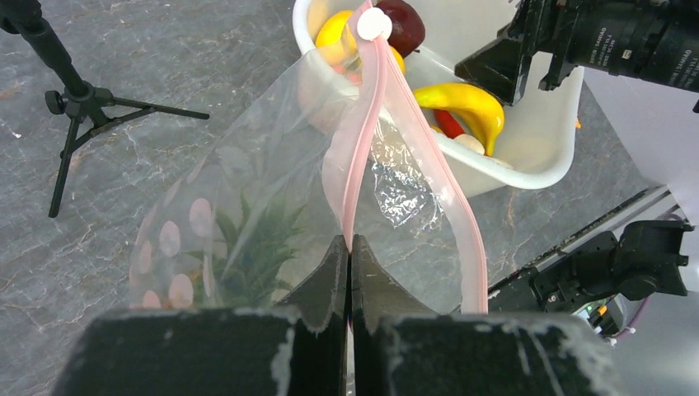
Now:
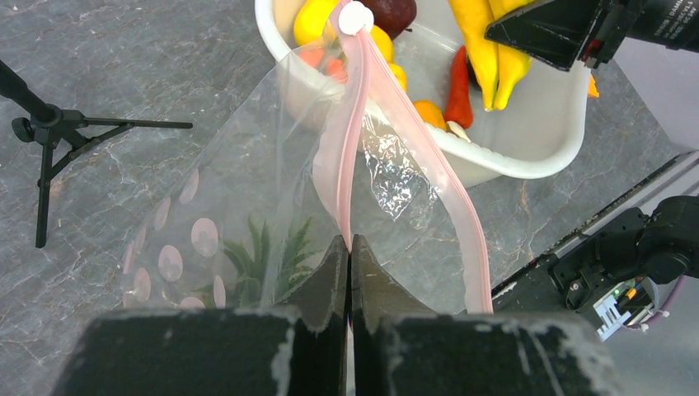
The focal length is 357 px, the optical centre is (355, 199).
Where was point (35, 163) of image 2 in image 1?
[54, 137]
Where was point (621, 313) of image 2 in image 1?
[594, 327]
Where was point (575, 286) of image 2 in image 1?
[553, 298]
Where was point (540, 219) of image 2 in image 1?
[523, 234]
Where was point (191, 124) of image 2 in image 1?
[208, 116]
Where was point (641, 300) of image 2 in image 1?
[611, 317]
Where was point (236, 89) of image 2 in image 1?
[253, 88]
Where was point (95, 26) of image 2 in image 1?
[124, 16]
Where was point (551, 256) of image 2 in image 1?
[531, 269]
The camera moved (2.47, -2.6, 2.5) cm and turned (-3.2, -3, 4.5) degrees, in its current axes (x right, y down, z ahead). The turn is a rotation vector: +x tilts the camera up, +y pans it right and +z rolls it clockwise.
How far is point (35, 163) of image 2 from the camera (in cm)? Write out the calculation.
Same point in image 1: (54, 137)
Lens distortion: small
Corrected for the turn = (54, 137) rotated by (3.2, 3, -4.5) degrees = (78, 142)
Parallax in x = 78 − 35 = 43 px
Pixels from centre = 78 − 355 = -277 px
Depth = (focal length × move right − pixels from centre × move ahead) / parallax = (357 × 2.47 − (-277) × 2.5) / 43 = (881.79 − (-692.5)) / 43 = 1574.29 / 43 = 36.6 cm
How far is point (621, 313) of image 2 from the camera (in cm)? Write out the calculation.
Same point in image 1: (594, 327)
Lens distortion: small
Corrected for the turn = (594, 327) rotated by (3.2, 3, -4.5) degrees = (626, 289)
Parallax in y = 289 − 313 = -24 px
Pixels from centre = 289 − 199 = 90 px
Depth = (focal length × move down − pixels from centre × move ahead) / parallax = (357 × (-2.6) − 90 × 2.5) / (-24) = (-928.2 − 225) / (-24) = -1153.2 / (-24) = 48.1 cm
